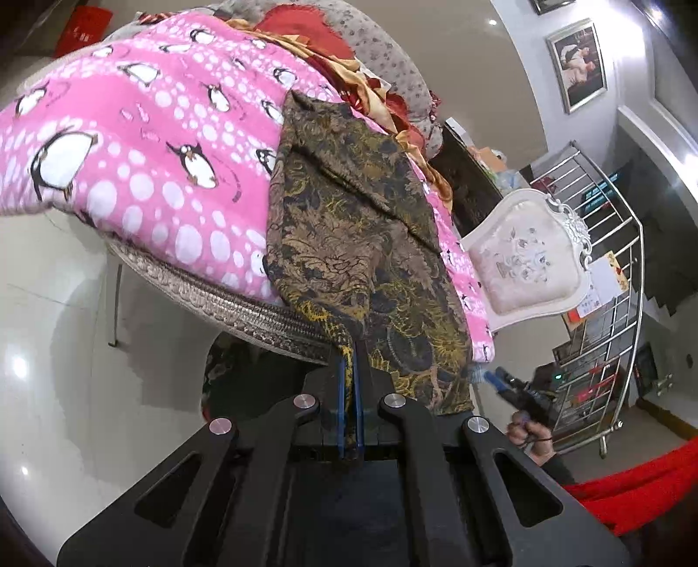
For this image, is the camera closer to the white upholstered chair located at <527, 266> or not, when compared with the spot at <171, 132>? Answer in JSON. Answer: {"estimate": false}
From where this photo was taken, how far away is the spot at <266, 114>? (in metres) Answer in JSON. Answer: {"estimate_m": 0.301}
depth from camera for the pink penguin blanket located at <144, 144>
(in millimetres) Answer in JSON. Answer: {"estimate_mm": 126}
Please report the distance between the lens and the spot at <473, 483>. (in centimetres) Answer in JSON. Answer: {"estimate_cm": 5.1}
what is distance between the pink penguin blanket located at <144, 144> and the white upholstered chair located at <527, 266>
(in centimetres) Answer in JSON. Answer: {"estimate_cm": 104.4}
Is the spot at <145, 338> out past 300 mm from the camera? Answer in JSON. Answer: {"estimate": true}
